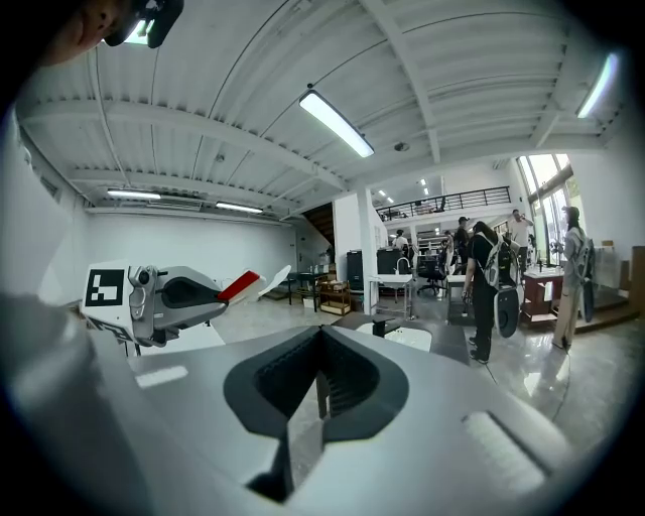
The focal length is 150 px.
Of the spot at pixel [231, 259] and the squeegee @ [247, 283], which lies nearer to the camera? the squeegee @ [247, 283]
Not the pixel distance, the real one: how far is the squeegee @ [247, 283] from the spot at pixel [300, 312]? 3.50 metres
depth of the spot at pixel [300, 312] 3.38 metres
